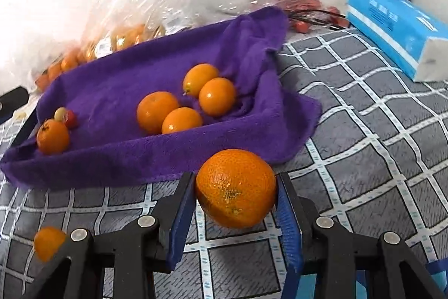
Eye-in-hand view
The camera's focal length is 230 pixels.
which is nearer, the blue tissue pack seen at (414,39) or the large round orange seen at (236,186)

Of the blue tissue pack seen at (414,39) and the large round orange seen at (236,186), the shallower in depth is the large round orange.

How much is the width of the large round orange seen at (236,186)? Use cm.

The large round orange seen at (236,186) measures 3.8 cm across.

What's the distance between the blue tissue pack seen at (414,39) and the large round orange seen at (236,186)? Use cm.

The real-world distance between the blue tissue pack seen at (414,39) and the large round orange seen at (236,186) is approximately 21.5 cm.

